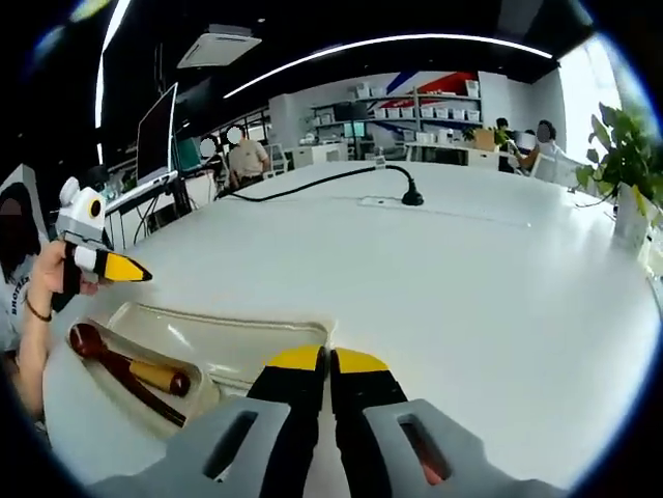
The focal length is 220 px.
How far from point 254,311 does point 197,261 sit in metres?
0.15

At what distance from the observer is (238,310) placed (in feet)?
0.55

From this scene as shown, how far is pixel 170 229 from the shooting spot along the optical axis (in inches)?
16.23

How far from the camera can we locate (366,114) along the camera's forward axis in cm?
333.2

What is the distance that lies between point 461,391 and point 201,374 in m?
0.15

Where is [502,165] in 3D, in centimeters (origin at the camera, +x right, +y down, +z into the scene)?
(235.2, -111.6, 209.1)

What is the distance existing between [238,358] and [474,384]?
149mm

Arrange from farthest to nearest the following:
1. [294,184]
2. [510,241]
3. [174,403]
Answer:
[294,184], [510,241], [174,403]

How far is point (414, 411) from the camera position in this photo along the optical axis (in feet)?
0.16

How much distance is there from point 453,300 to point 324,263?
12.7 centimetres

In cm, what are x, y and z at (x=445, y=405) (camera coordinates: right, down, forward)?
(6.1, 8.2, 8.0)

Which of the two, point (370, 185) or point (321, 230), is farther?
point (370, 185)

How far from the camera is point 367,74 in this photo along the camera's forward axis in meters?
4.01

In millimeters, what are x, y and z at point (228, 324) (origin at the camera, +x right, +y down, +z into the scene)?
(-80, 61, 154)

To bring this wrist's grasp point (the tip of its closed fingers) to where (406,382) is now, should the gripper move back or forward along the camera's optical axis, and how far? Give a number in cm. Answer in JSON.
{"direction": "back", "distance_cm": 2.9}

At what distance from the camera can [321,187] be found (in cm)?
52.1

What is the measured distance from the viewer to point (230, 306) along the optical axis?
0.565 ft

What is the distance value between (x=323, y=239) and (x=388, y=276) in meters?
0.11

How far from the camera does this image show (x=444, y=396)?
0.276 ft

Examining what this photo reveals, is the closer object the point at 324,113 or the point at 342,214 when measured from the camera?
the point at 342,214

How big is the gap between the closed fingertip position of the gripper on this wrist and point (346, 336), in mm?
8

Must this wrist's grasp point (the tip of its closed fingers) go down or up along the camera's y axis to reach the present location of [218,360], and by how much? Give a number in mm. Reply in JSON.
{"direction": "down", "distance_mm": 22}

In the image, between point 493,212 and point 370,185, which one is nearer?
point 493,212

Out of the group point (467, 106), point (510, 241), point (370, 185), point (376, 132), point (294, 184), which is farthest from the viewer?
point (376, 132)

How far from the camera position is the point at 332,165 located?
2.867 feet

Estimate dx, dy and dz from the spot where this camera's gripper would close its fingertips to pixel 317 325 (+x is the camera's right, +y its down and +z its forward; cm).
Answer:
(-1.9, -0.1, 1.8)

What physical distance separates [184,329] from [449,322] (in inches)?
8.22
